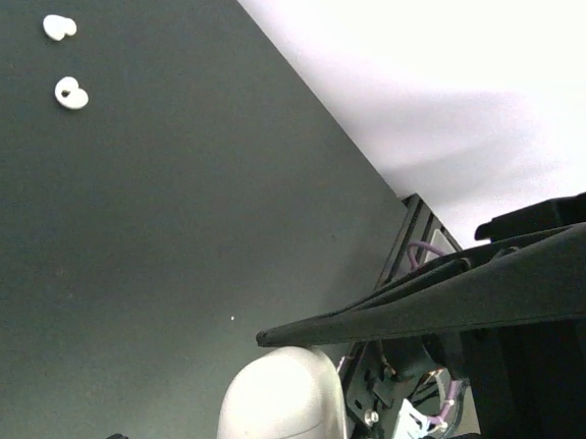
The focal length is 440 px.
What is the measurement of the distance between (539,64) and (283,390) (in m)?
0.617

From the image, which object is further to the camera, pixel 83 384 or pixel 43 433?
pixel 83 384

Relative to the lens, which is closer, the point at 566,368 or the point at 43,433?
the point at 566,368

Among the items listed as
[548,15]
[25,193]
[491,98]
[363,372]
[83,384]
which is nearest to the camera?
[83,384]

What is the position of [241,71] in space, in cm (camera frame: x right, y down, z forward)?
(-6.7, -18.8, 55.8)

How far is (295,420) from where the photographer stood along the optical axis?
0.318 feet

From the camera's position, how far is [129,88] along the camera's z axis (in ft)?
1.378

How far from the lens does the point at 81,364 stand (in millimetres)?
288

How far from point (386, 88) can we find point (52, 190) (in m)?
0.499

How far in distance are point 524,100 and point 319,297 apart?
39.3 centimetres

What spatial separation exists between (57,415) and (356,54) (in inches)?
23.05

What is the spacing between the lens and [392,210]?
26.30 inches

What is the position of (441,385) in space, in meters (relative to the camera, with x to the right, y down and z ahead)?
(0.180, 0.202, 0.548)

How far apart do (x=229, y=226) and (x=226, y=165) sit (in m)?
0.073

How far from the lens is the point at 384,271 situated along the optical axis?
22.76 inches

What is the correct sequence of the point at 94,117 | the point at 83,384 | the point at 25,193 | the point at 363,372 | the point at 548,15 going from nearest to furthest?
the point at 83,384
the point at 25,193
the point at 94,117
the point at 363,372
the point at 548,15

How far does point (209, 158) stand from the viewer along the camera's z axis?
45.3 cm

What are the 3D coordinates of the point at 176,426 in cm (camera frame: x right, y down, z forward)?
(-8.3, 14.8, 31.3)

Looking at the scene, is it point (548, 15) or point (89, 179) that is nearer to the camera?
point (89, 179)

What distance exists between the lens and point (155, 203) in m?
0.383

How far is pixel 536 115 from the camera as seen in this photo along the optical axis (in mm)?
606

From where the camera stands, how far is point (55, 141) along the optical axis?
1.127 ft

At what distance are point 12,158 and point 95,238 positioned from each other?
0.272 ft
